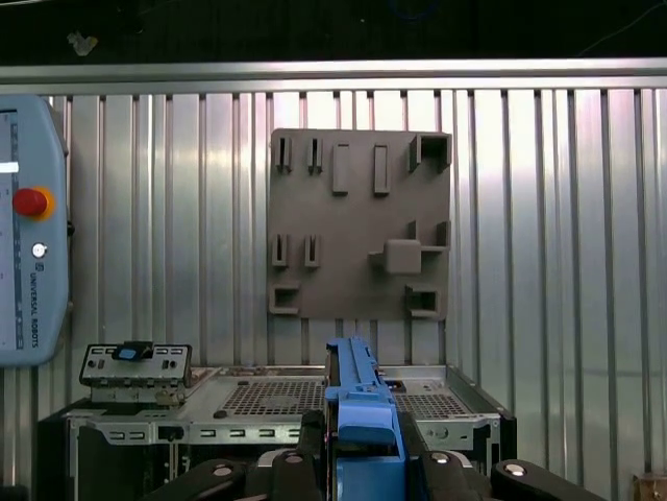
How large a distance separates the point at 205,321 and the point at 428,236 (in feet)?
0.90

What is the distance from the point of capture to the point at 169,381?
35.1 cm

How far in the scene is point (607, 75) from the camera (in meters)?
0.49

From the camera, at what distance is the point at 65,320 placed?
44.5 centimetres

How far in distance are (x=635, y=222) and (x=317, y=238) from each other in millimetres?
378

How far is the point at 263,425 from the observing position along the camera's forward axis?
305 mm

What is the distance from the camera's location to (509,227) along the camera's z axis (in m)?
0.48

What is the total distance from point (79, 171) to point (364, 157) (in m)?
0.34

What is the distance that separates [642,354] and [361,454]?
1.662 feet

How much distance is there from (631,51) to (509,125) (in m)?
1.24

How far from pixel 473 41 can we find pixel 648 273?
3.600ft

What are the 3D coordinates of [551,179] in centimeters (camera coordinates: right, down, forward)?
(25.8, -9.1, 48.5)

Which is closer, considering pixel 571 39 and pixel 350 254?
pixel 350 254

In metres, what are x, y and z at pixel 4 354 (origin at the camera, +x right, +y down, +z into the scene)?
(-0.355, 0.106, 0.439)

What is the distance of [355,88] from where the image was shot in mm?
484

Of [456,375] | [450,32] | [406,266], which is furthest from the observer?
[450,32]

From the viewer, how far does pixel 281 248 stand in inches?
17.94

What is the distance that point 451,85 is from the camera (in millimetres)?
486

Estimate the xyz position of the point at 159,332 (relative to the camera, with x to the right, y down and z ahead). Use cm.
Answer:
(-20.2, 8.9, 47.8)

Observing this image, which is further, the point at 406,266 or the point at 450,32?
the point at 450,32

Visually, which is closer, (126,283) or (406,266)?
(406,266)

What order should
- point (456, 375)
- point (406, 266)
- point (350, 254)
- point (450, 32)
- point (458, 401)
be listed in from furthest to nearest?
1. point (450, 32)
2. point (350, 254)
3. point (456, 375)
4. point (458, 401)
5. point (406, 266)

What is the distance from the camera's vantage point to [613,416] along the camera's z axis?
47.9cm
